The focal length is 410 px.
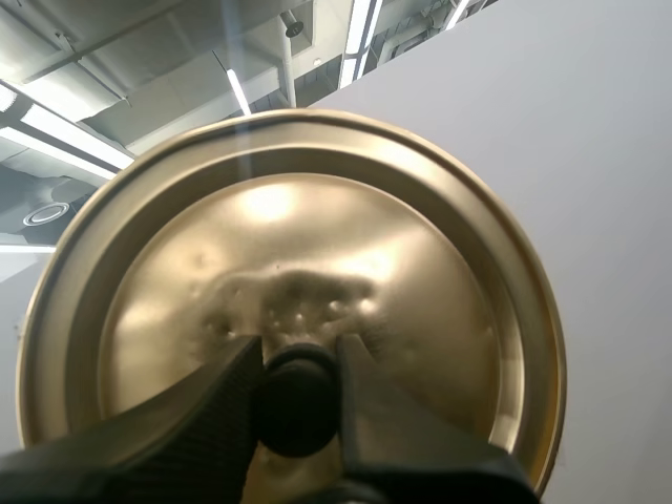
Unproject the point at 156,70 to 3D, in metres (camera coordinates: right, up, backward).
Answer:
(-1.242, 1.200, -2.697)

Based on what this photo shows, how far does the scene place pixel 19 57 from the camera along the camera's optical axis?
2.14 meters

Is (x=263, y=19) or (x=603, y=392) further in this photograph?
(x=263, y=19)

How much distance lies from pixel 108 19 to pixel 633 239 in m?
2.66

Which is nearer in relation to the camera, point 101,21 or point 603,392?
point 603,392

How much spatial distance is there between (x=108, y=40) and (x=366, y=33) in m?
1.62

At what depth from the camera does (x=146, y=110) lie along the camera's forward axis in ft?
9.88

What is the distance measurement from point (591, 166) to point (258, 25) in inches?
112.49

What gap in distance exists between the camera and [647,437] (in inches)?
17.32

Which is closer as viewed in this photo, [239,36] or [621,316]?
[621,316]

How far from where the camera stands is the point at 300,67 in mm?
3533

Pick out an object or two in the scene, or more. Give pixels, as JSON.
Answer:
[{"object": "gold lid", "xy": [285, 243]}]

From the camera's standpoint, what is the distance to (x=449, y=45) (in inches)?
17.18

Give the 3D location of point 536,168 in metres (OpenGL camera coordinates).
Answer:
(0.206, 0.088, -0.435)

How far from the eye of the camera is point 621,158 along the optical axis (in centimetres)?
43.5

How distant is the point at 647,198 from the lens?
0.43m

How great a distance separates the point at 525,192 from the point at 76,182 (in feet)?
9.29

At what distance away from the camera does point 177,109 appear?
3.18 metres
